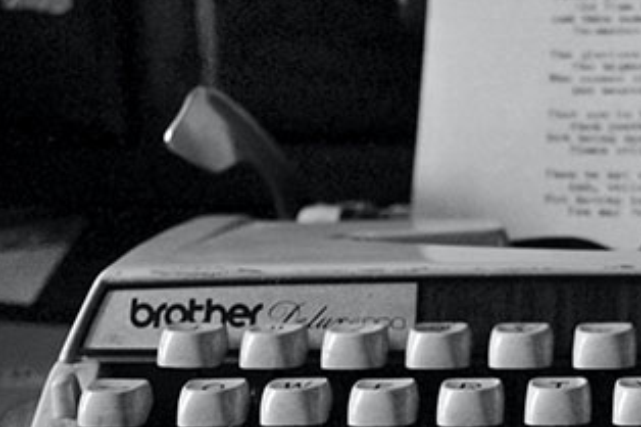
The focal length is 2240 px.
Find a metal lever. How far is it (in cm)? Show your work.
Location: (231, 144)
Edge pixels: (180, 107), (299, 191)
Size in pixels = √((299 - 180)² + (191 - 107)²) = 146 px
Physical size ≈ 4.0 cm
Depth = focal length × physical size / size in pixels = 2240 × 4.0 / 146 = 61.4 cm
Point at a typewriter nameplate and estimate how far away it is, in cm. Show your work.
Location: (250, 307)
Edge pixels: (94, 319), (417, 303)
Size in pixels = √((417 - 94)² + (319 - 303)²) = 323 px
Physical size ≈ 7.6 cm
Depth = focal length × physical size / size in pixels = 2240 × 7.6 / 323 = 52.7 cm
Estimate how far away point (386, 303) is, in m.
0.53
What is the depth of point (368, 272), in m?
0.53
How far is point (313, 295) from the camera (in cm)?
52.7
